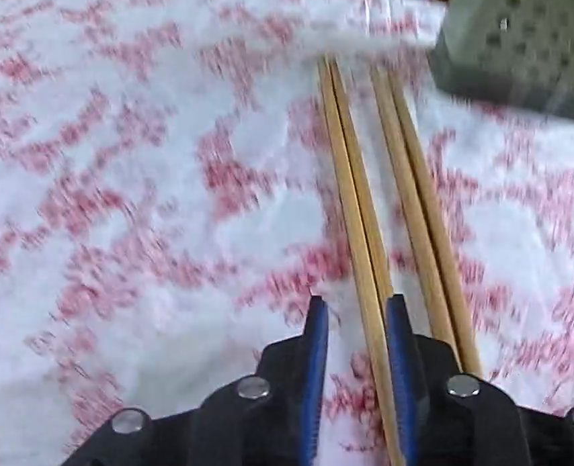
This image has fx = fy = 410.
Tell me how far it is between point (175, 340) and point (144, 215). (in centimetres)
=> 5.6
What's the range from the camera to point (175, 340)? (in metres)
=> 0.139
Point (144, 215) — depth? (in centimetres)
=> 16.6
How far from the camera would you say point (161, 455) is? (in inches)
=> 2.8
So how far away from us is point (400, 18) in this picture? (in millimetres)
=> 280
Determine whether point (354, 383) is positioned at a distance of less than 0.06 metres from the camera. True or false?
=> false
